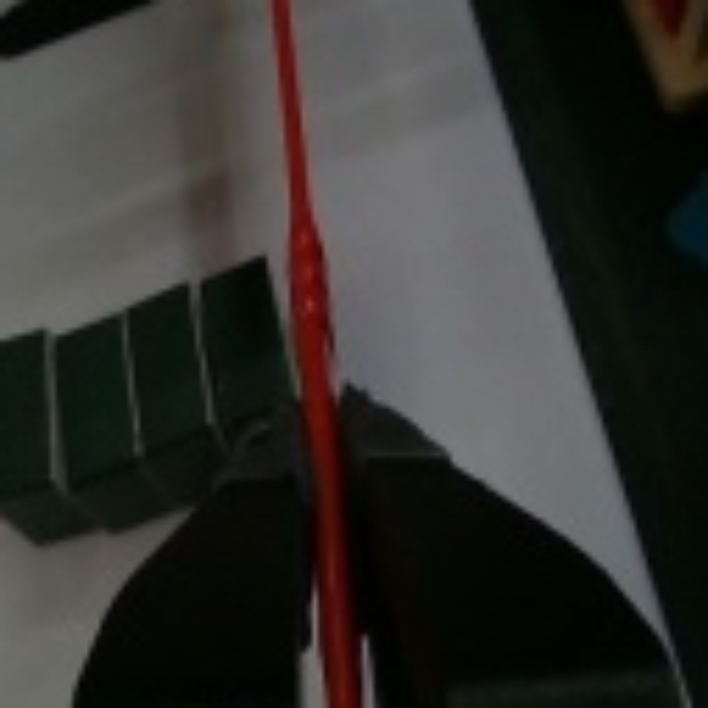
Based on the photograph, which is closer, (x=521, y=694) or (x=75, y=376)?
(x=521, y=694)

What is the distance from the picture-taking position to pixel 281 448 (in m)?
0.12

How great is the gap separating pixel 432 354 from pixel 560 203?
5.3 centimetres

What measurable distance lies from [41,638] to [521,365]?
0.14 m

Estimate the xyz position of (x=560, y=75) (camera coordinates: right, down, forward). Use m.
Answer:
(0.064, -0.066, 0.281)

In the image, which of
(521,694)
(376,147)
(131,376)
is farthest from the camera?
(376,147)

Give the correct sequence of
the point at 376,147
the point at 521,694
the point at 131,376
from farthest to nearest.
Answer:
the point at 376,147, the point at 131,376, the point at 521,694

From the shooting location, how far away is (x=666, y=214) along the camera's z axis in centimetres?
26.1

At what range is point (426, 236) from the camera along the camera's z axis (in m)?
0.26

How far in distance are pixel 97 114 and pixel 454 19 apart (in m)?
0.12

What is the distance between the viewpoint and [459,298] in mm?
256

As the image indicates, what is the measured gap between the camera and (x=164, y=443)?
215 mm

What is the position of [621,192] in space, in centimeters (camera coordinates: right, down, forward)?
(7.8, -3.6, 26.4)

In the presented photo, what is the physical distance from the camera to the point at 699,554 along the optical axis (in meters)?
0.23

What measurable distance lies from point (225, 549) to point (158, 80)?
0.23 meters

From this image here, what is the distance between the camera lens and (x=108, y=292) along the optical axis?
10.64 inches

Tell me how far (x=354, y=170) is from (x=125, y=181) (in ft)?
0.25

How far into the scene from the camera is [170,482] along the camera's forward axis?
8.96 inches

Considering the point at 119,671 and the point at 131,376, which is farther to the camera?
the point at 131,376

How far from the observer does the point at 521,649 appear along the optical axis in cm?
7.9

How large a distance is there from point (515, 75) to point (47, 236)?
157 mm

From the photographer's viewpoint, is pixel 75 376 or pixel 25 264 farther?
pixel 25 264

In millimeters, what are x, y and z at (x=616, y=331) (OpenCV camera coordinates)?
(72, -5, 249)
